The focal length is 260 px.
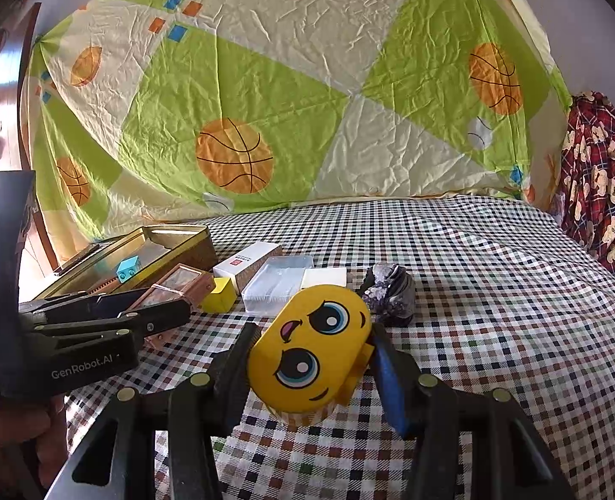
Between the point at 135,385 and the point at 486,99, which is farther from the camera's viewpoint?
the point at 486,99

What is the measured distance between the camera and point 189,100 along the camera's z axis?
416 millimetres

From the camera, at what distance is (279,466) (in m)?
0.105

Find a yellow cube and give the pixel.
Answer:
[220, 294]

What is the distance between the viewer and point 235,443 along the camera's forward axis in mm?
120

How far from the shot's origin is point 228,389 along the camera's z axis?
7.3 cm

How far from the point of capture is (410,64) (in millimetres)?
360

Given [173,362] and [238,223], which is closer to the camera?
[173,362]

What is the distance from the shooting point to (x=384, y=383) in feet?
0.276

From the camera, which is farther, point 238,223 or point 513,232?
point 238,223

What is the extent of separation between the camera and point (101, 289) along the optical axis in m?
0.281

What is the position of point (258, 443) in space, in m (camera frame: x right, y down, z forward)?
(-0.029, 0.112, 0.120)

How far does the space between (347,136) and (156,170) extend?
40.9 centimetres

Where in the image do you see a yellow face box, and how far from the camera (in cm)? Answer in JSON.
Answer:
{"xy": [309, 351], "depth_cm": 9.6}

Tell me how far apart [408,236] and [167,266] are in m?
0.313

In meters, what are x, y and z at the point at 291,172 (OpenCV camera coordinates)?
(-0.030, -0.144, 0.475)

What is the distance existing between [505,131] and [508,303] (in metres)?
0.402

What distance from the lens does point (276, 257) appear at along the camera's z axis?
0.951 ft

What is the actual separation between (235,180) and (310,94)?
215 mm
